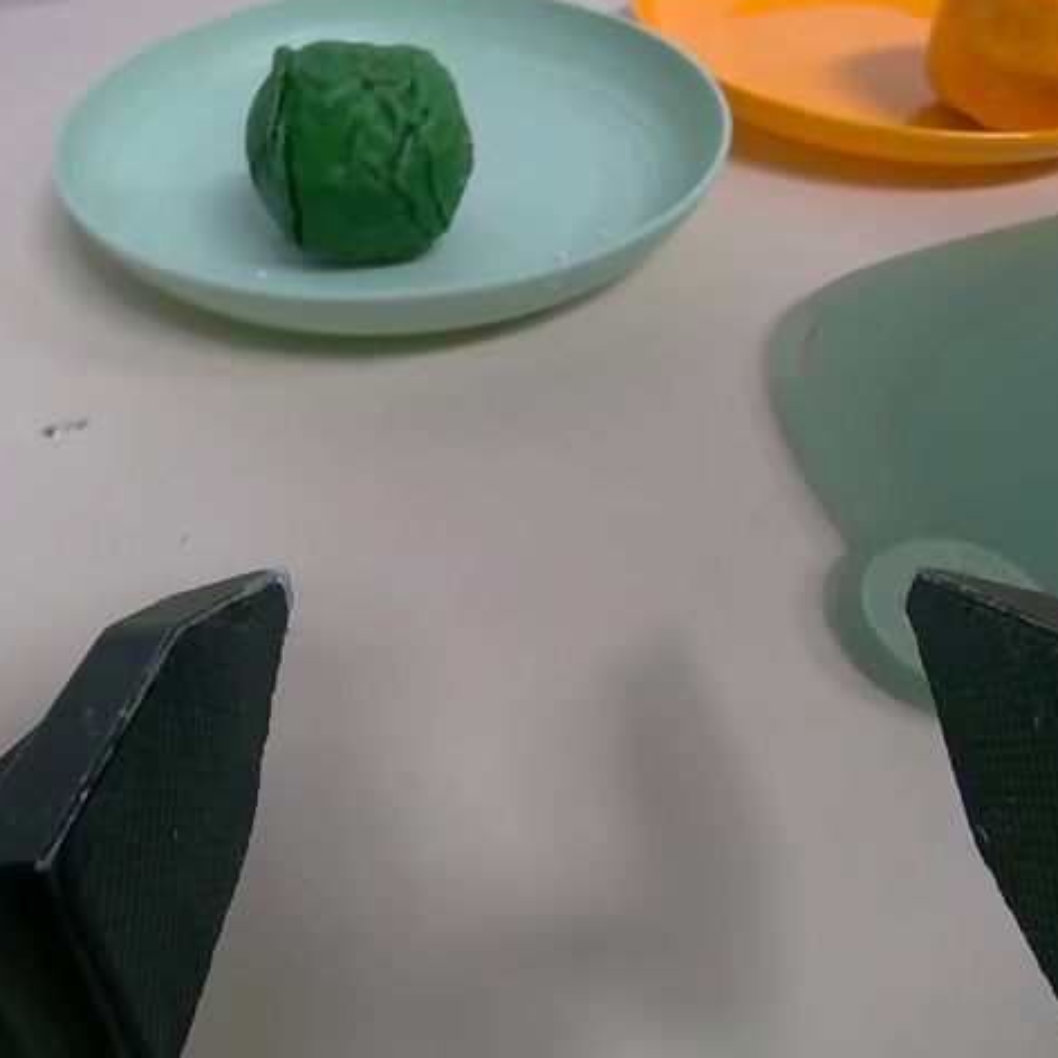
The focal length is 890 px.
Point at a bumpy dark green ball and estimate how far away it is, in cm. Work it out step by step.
Location: (355, 137)
Endpoints: (247, 154), (471, 154)
Span in the image = 471 - 247 = 224 px
Real span ≈ 5.8 cm
Distance from the camera = focal length · real span / span in the image = 890 · 5.8 / 224 = 23.0 cm
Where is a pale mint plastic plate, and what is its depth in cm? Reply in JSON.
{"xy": [599, 126], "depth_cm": 29.2}
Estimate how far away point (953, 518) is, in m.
0.180
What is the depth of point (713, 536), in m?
0.182
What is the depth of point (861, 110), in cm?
30.5
